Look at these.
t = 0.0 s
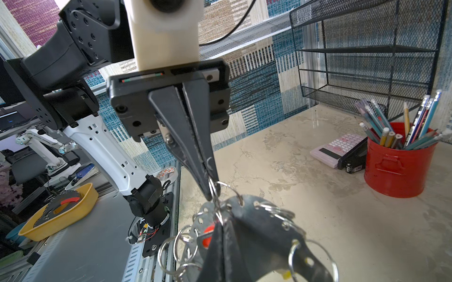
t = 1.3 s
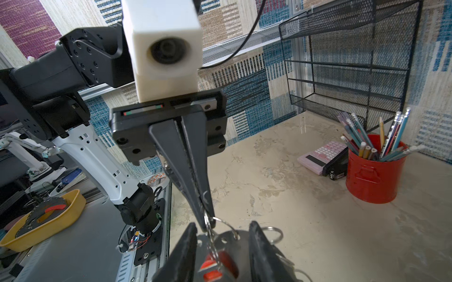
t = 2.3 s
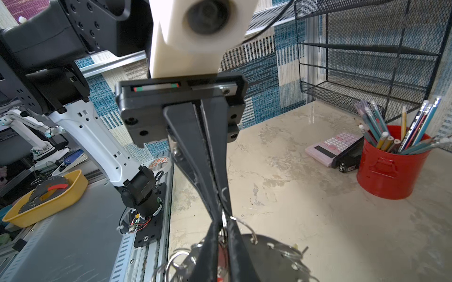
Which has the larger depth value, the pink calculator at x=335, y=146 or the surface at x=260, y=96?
surface at x=260, y=96
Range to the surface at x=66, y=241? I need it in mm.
495
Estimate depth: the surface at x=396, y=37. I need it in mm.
427
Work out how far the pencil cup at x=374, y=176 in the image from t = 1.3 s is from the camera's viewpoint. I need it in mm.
322
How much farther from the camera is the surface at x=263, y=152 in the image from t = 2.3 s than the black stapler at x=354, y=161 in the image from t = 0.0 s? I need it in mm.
165
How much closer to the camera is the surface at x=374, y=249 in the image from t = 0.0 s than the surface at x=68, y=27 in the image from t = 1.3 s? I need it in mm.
237
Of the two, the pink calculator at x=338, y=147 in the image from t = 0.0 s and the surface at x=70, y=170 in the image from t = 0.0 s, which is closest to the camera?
pink calculator at x=338, y=147 in the image from t = 0.0 s
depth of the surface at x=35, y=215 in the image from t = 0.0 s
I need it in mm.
666
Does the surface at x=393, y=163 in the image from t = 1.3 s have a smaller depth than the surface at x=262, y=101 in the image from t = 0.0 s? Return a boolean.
true
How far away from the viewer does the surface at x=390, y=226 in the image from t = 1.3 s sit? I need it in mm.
316
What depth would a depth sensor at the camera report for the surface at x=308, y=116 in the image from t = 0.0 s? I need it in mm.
693
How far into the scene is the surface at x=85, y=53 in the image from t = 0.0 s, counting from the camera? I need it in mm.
203
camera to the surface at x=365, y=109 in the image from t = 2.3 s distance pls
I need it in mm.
343
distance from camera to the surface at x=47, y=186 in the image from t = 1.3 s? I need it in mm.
971
